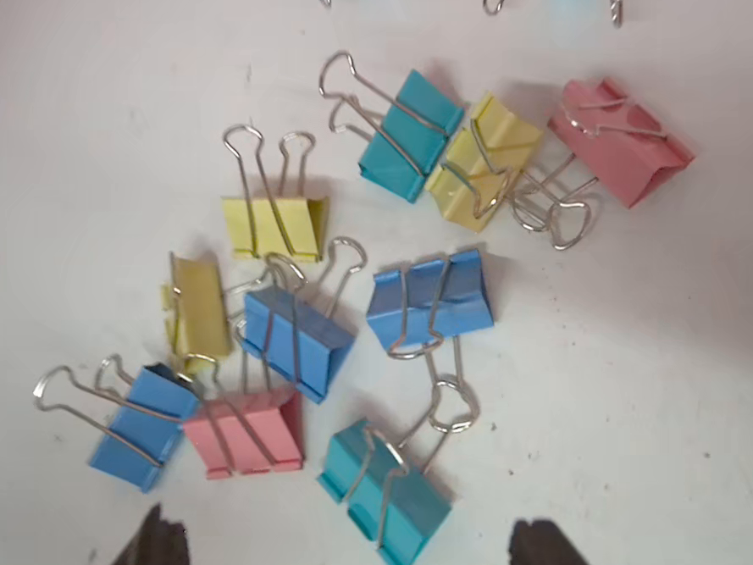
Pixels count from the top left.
When passing the yellow clip at (507, 134) over to the pink clip at (620, 141), does the object travel rightward in the photo? -> yes
Starting at the yellow clip at (507, 134) in the picture, which direction, left or right, leads horizontally to the pink clip at (620, 141)? -> right
Ranking the objects by how close they appear to the image's bottom edge, closest first, does the pink clip at (620, 141) rank above the blue clip at (428, 307)? -> no
